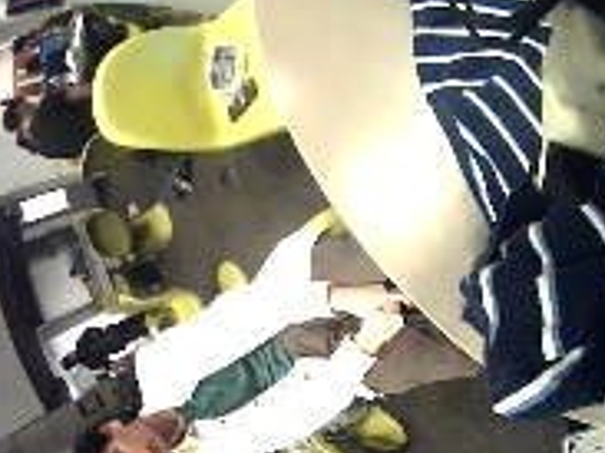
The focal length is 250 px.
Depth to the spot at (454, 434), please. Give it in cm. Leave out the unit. 89.1
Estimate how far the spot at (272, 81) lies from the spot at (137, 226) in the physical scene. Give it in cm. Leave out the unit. 257.5
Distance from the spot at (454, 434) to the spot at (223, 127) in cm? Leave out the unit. 180.7
